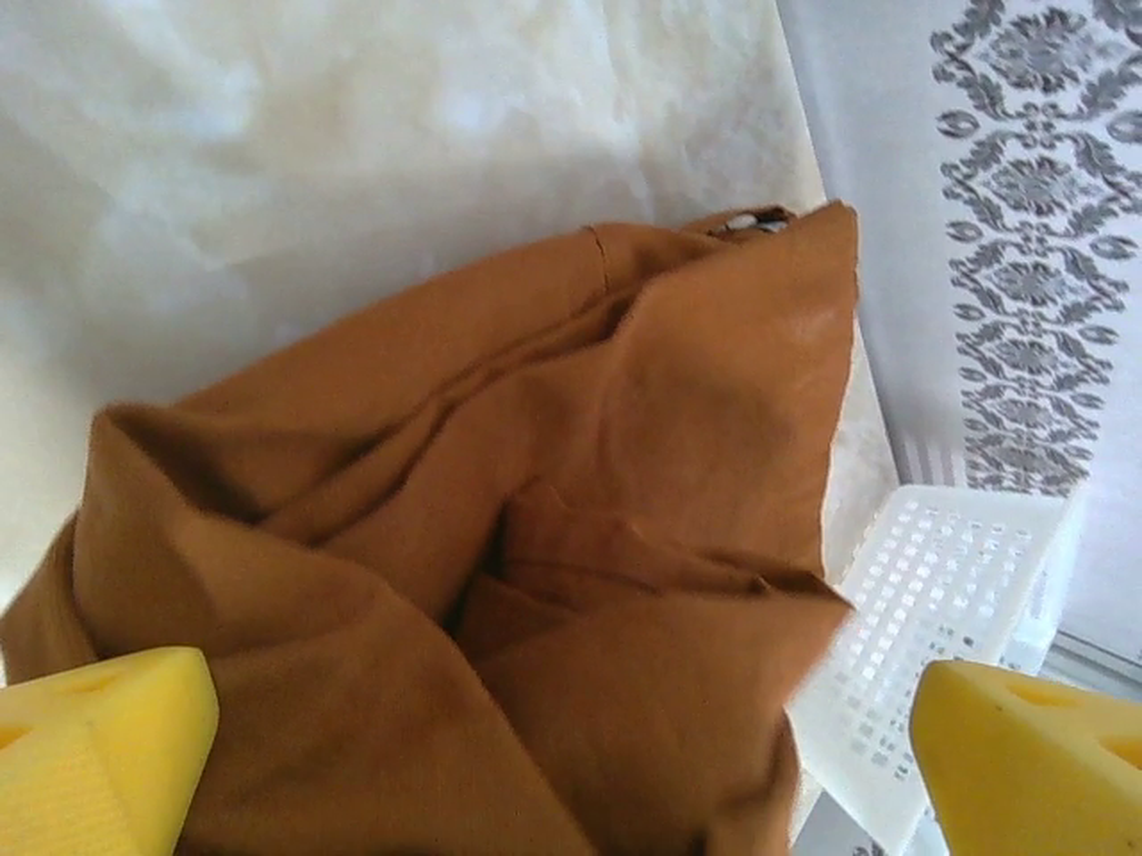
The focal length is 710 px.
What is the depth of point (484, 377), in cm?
15.3
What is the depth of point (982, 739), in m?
0.080
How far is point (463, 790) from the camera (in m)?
0.100
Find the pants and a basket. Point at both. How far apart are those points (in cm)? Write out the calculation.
Pants: pixel (537, 518), depth ≈ 15.6 cm
Basket: pixel (928, 609), depth ≈ 42.2 cm
Gap across the image ≈ 24.5 cm
Depth gap = 42.2 - 15.6 = 26.6 cm
Straight-line distance = √(gap across the image² + depth gap²) = √(24.5² + 26.6²) = 36.2 cm
